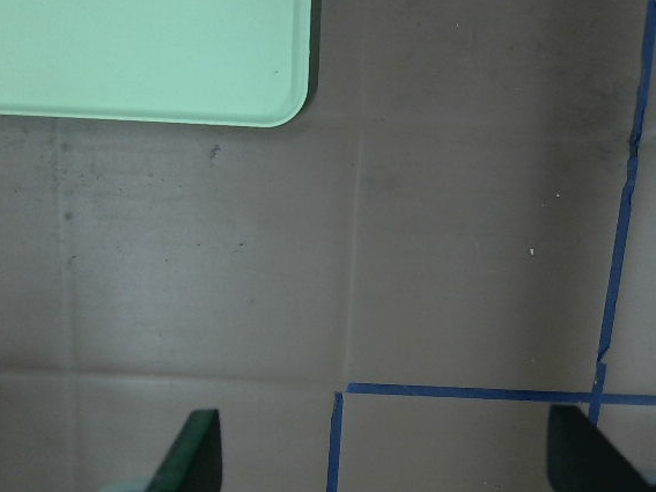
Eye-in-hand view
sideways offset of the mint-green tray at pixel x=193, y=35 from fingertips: left: 133 mm
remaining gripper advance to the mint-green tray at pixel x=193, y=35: 289 mm
